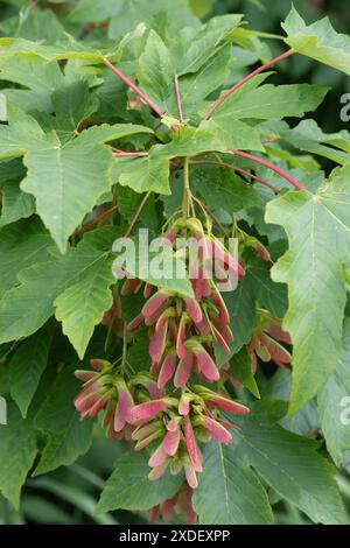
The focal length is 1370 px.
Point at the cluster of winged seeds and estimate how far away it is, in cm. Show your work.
Location: (177, 367)
Edge pixels: (152, 517), (212, 237)
Size in pixels = sqrt((212 - 152)^2 + (517 - 237)^2) = 286 px
Actual size: about 16.2 cm
Depth = focal length * actual size / size in pixels = 1370 * 16.2 / 286 = 77.6 cm
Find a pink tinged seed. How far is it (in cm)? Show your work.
Location: (193, 445)
Edge pixels: (186, 417), (198, 471)
Size in pixels = sqrt((198 - 186)^2 + (471 - 417)^2) = 55 px
Actual size: about 3.1 cm
Depth = focal length * actual size / size in pixels = 1370 * 3.1 / 55 = 77.2 cm
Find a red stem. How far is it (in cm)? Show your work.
Location: (245, 81)
Edge pixels: (204, 117), (293, 49)
Size in pixels = sqrt((293 - 204)^2 + (117 - 49)^2) = 112 px
Actual size: about 6.8 cm
Depth = focal length * actual size / size in pixels = 1370 * 6.8 / 112 = 83.2 cm
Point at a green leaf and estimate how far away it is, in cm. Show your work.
Location: (259, 110)
Edge pixels: (202, 128), (326, 88)
Size in pixels = sqrt((326 - 202)^2 + (128 - 88)^2) = 130 px
Actual size: about 7.8 cm
Depth = focal length * actual size / size in pixels = 1370 * 7.8 / 130 = 82.2 cm
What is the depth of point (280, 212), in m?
0.762
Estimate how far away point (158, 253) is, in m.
0.739
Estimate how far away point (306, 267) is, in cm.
74.4
